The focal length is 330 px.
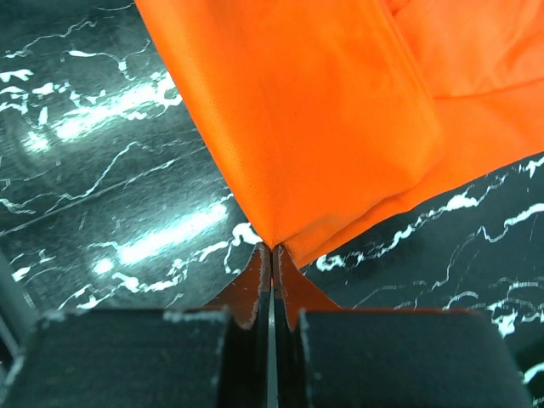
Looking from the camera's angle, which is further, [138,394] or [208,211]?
[208,211]

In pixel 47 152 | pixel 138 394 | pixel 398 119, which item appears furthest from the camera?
pixel 47 152

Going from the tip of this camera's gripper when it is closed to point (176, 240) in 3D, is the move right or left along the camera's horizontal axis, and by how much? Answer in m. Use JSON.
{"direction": "left", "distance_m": 0.078}

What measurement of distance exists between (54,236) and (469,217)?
1.127 feet

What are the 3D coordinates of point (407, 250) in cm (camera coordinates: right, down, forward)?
(11.3, 3.7, 28.4)

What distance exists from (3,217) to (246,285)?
0.848 ft

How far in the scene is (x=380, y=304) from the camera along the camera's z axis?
11.32 inches

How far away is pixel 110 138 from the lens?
0.840 feet

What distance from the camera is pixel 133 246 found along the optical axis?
26.6 cm

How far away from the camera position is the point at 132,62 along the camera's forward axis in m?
0.25

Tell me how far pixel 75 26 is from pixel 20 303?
0.722 ft

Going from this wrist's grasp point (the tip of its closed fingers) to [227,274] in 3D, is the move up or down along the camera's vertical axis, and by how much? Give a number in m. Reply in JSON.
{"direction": "down", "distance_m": 0.035}

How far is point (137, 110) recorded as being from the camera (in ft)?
0.84

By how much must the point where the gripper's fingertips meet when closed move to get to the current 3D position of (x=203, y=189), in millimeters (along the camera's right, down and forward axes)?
(-55, -33, 116)

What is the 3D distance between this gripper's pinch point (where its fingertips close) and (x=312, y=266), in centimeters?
13.7

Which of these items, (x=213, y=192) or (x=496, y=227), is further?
(x=496, y=227)

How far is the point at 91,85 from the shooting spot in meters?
0.25

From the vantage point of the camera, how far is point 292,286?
0.309ft

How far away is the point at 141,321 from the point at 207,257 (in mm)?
244

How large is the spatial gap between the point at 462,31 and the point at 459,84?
1.49 inches

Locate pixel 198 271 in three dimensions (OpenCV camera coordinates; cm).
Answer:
(-6.3, 5.2, 27.2)

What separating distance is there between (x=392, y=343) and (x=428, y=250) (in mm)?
283

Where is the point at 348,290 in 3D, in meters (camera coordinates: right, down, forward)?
(0.063, 0.071, 0.284)

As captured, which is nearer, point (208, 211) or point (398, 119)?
point (398, 119)

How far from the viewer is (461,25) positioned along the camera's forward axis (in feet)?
0.81

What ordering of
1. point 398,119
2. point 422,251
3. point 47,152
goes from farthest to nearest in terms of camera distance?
point 422,251, point 47,152, point 398,119

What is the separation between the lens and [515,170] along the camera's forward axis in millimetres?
285
